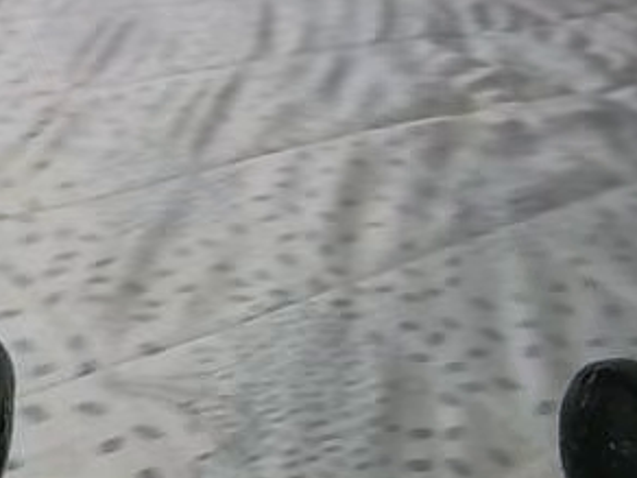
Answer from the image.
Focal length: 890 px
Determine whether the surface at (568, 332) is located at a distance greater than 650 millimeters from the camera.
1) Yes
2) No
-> 2) No
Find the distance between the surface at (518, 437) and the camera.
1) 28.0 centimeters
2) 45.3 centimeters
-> 1) 28.0 centimeters
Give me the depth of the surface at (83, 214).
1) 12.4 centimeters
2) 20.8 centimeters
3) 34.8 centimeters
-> 3) 34.8 centimeters
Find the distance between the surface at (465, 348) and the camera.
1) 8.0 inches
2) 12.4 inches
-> 2) 12.4 inches
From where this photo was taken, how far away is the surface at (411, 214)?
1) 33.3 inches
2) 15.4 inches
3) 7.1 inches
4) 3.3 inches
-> 2) 15.4 inches
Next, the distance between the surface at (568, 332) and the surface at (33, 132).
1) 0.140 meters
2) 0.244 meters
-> 2) 0.244 meters
